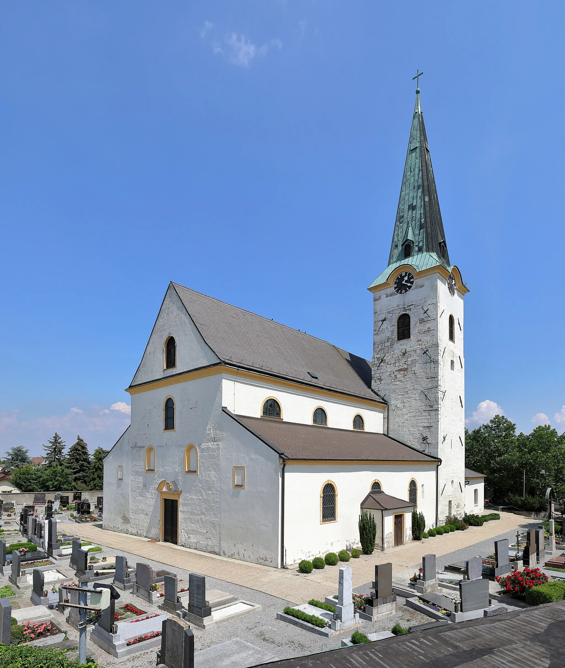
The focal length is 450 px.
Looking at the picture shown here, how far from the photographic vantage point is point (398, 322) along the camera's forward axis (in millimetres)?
30359

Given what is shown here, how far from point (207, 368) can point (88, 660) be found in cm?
1295

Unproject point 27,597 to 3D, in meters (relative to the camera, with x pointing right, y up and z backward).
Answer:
(-7.35, -7.58, -13.05)

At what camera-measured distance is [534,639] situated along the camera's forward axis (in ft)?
15.6

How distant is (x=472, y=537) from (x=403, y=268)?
1646 centimetres

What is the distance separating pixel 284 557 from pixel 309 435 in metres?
6.22

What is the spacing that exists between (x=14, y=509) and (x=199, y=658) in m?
31.4

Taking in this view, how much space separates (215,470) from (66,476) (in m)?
32.2

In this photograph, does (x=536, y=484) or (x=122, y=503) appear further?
(x=536, y=484)

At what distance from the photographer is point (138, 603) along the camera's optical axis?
12.2 meters

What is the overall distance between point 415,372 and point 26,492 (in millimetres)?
36440

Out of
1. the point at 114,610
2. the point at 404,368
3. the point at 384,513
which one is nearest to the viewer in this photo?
the point at 114,610

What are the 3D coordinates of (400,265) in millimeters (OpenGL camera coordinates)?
(7864, 4542, -30078)

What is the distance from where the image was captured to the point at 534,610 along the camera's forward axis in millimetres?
5719

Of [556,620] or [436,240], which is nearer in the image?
[556,620]

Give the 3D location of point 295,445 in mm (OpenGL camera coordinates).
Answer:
(566, -4708, -19125)

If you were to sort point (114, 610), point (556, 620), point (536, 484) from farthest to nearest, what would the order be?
point (536, 484) > point (114, 610) > point (556, 620)

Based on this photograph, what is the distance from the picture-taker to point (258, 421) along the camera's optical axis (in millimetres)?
20797

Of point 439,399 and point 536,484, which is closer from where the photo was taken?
point 439,399

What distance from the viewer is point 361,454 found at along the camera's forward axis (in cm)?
2183

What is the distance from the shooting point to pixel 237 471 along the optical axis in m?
18.7

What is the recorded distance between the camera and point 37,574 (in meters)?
12.6

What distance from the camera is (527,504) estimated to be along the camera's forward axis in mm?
35500
